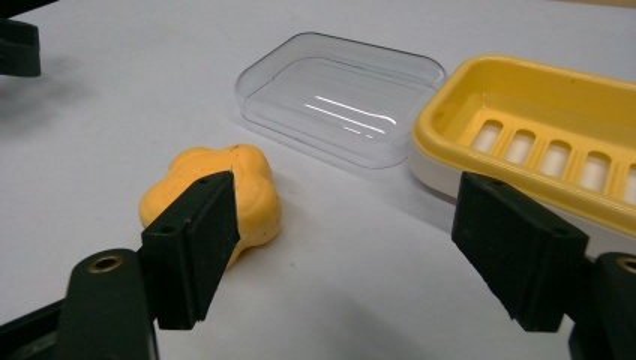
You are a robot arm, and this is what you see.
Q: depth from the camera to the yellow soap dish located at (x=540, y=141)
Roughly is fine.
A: I'd estimate 18 cm.
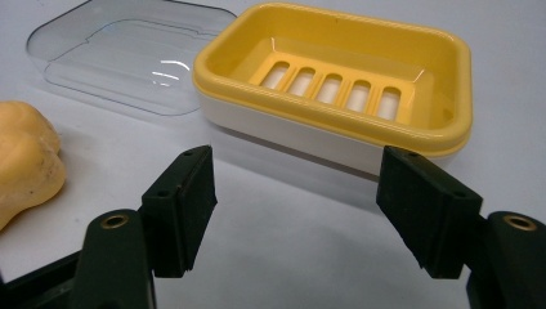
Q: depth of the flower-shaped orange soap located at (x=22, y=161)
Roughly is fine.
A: I'd estimate 11 cm.
